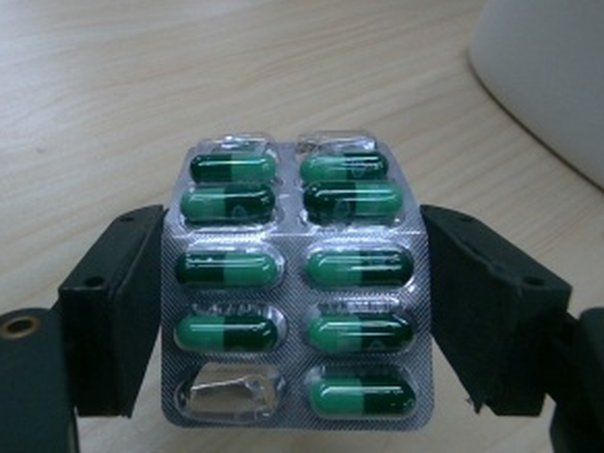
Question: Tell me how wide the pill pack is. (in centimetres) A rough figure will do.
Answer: That'd be about 5 centimeters.

